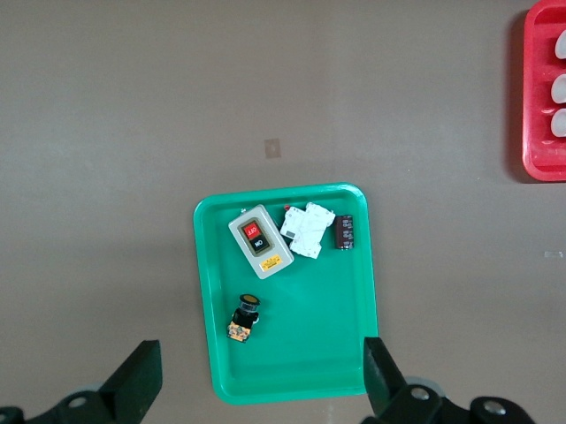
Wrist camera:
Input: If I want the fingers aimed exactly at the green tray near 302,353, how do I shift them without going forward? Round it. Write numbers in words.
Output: one inch to the right / eight inches down
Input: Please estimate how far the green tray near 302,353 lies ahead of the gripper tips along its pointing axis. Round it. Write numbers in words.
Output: fifteen inches
